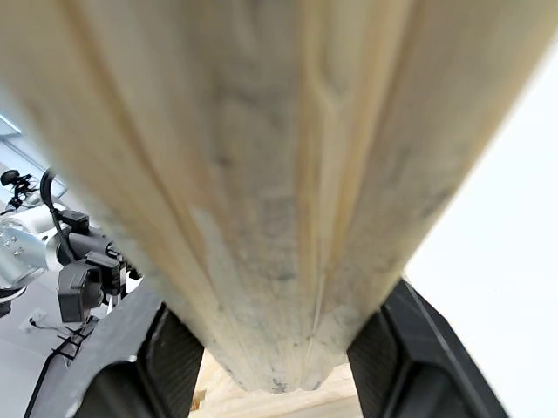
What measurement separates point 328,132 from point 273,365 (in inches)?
2.69

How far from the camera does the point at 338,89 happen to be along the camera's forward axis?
32 millimetres

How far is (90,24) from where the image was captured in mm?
29

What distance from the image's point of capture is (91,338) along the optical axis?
5.8 centimetres

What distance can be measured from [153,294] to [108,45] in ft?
0.168

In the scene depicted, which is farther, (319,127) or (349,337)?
(349,337)

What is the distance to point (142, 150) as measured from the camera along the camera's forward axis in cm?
3.6

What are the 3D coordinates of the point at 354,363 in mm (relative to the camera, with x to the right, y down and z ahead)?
(21, 36, 70)

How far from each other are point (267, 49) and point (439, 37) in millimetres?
19

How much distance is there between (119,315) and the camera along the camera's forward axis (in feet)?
0.200

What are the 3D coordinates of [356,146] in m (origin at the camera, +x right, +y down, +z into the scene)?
(0.011, -0.011, 0.036)

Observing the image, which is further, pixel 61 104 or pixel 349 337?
pixel 349 337

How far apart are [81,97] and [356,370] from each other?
79 millimetres

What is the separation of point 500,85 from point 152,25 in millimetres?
41

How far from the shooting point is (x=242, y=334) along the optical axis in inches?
2.54

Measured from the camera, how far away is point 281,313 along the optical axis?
58mm

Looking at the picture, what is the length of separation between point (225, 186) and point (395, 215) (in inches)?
1.08

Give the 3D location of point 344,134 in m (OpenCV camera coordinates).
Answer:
(0.009, -0.012, 0.035)

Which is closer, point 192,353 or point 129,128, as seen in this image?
point 129,128

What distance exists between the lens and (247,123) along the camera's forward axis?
0.110ft

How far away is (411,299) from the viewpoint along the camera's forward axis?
6.1 cm
